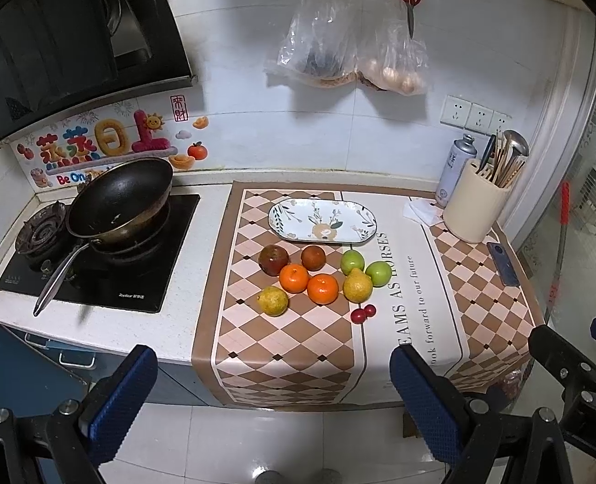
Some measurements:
point (316,217) behind point (455,318) (depth) (m)	0.190
camera-to-point (478,247) distance (m)	0.710
point (221,263) observed depth (m)	0.637
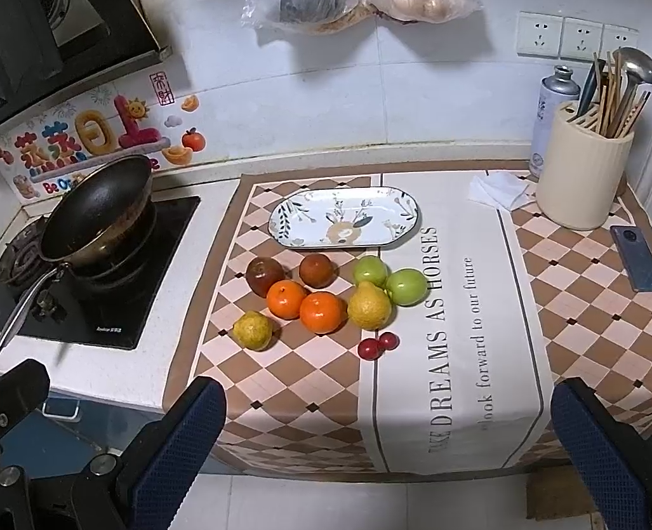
point (127,142) behind point (491,133) (depth) (m)	0.118
camera-to-point (548,520) distance (m)	0.875
point (378,26) observed depth (m)	0.618
